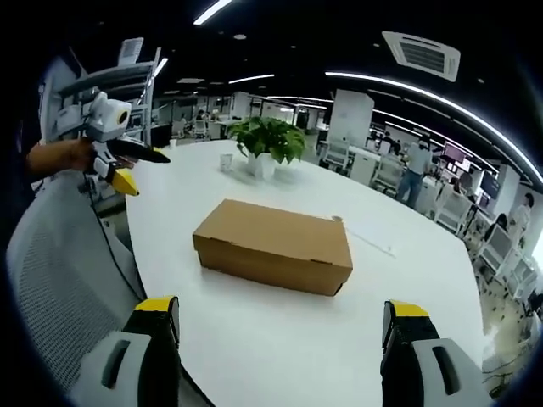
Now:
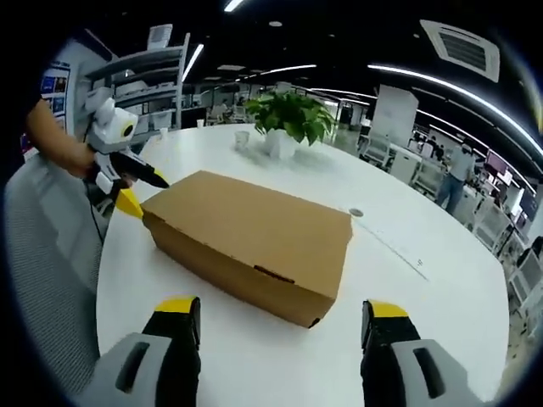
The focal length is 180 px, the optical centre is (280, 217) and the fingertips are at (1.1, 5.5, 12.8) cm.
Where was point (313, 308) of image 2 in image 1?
[338, 278]
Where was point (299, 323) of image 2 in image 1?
[326, 294]
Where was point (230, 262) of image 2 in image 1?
[280, 259]
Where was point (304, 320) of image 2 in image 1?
[330, 289]
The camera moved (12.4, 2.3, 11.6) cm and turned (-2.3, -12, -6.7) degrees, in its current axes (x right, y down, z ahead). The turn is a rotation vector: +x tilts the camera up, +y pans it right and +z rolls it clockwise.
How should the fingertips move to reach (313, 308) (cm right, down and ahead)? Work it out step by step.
In image 1: (338, 278)
Lens distortion: too large to triangulate
Depth ≈ 16.1 cm
Right of the camera ≈ 3.3 cm
Down from the camera ≈ 9.1 cm
From the fingertips = (right, down, depth) - fingertips = (3.3, 9.1, 16.1) - (1.1, 5.5, 12.8) = (2.2, 3.6, 3.3) cm
If I closed now, would that point be between the fingertips? no
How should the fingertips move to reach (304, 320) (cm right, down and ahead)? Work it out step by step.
In image 1: (330, 289)
Lens distortion: too large to triangulate
Depth ≈ 18.6 cm
Right of the camera ≈ 2.8 cm
Down from the camera ≈ 12.2 cm
From the fingertips = (right, down, depth) - fingertips = (2.8, 12.2, 18.6) - (1.1, 5.5, 12.8) = (1.7, 6.7, 5.8) cm
If I closed now, would that point be between the fingertips? no
